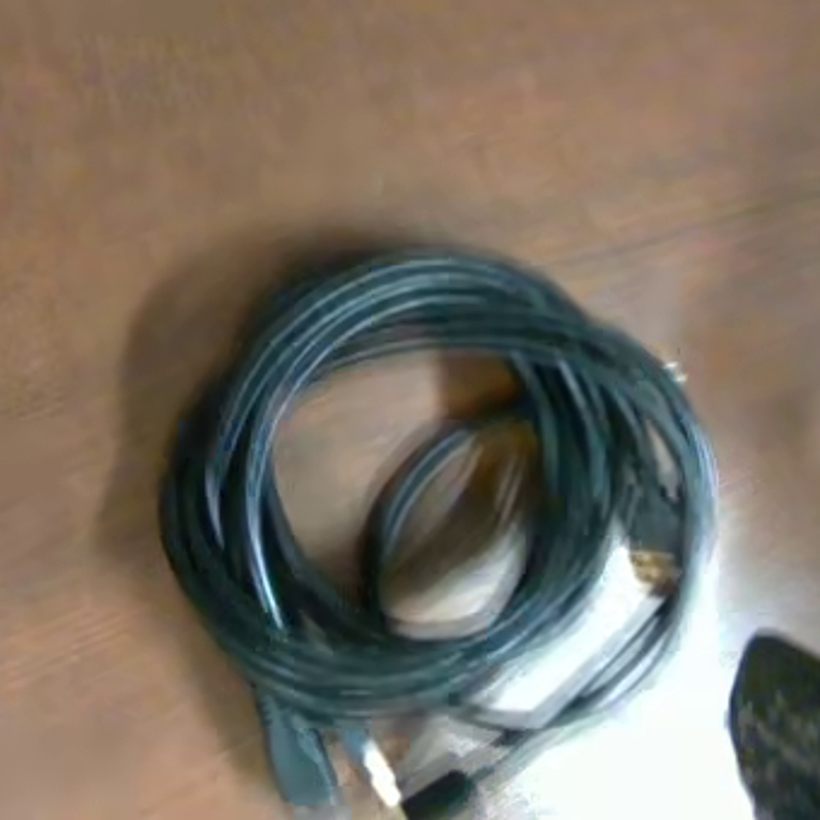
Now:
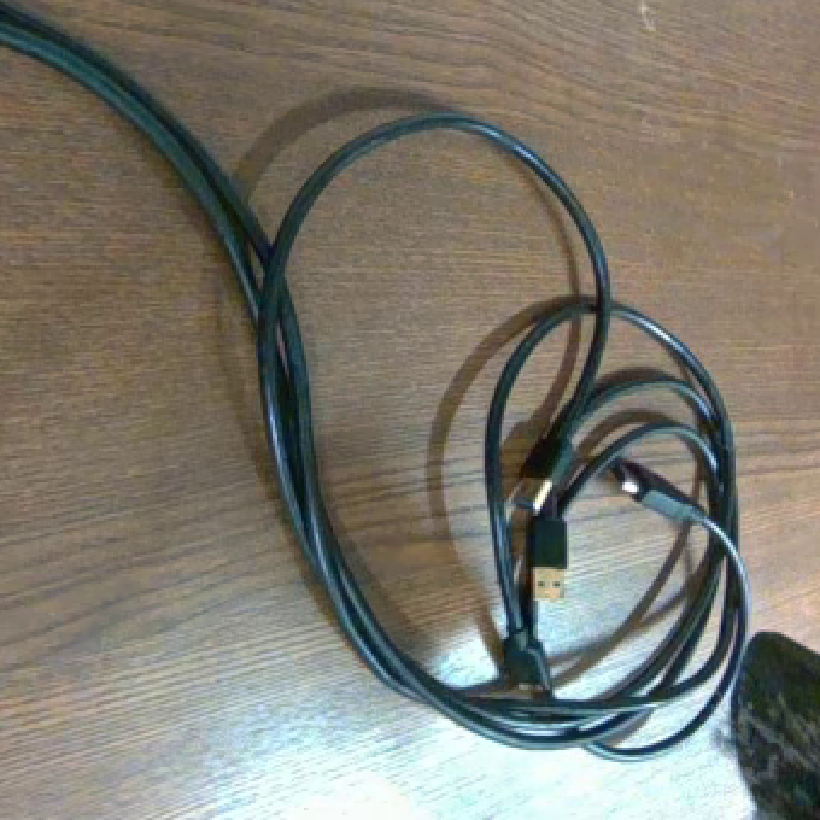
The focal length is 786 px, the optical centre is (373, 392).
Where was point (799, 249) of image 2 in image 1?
out of view
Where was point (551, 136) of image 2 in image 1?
out of view
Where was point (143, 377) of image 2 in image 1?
[17, 265]
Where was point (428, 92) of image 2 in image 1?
out of view
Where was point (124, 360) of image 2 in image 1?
out of view
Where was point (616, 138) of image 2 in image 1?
out of view
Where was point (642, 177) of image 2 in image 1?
out of view
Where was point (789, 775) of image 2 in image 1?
on the gripper
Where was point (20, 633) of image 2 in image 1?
out of view
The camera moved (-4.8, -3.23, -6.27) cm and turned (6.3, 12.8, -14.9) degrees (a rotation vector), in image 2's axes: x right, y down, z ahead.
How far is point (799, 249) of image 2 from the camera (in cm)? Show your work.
Same point in image 1: out of view, so can't triangulate
Depth by eye ~ 42.9 cm
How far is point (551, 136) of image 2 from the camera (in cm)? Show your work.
Same point in image 1: out of view, so can't triangulate
Depth by eye ~ 32.0 cm
